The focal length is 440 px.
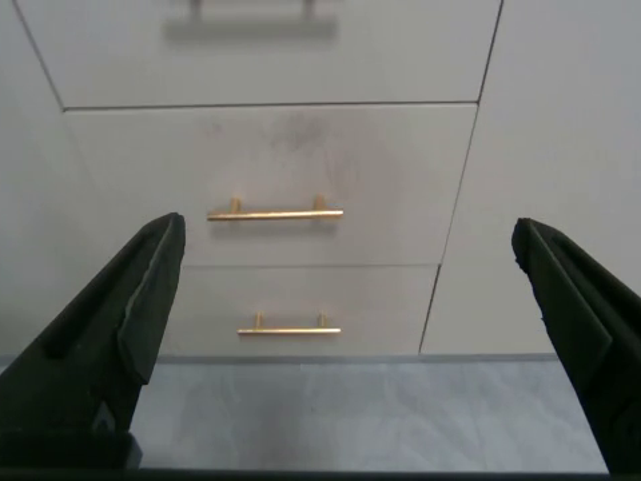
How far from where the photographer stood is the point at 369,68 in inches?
14.68

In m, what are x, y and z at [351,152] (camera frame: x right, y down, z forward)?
(0.031, -0.086, 0.431)

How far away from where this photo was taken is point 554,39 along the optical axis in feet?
1.172

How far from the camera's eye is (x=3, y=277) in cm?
56.0

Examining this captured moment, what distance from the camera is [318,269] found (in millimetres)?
555

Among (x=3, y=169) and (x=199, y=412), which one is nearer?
(x=3, y=169)

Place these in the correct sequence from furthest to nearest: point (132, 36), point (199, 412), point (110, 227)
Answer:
point (199, 412), point (110, 227), point (132, 36)

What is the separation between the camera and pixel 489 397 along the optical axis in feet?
2.334

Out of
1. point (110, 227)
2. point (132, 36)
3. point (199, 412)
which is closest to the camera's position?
point (132, 36)

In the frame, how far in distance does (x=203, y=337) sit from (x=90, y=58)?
0.420 metres

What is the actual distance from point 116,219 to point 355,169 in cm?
27.5

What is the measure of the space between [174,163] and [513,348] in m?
0.578

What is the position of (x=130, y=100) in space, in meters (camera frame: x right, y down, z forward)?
(-0.172, -0.126, 0.393)

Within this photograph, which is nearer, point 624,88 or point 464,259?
point 624,88

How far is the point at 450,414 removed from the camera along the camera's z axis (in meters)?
0.695

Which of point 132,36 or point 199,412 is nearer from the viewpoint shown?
point 132,36

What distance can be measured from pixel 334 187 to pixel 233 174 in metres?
0.106

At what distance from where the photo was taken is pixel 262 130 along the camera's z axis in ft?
1.353

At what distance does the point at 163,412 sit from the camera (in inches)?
28.17

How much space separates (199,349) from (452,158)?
47.7 centimetres

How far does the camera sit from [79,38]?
1.162 feet

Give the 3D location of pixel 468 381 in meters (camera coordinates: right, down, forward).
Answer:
(0.248, 0.237, 0.734)

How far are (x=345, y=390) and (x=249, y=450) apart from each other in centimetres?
17.8
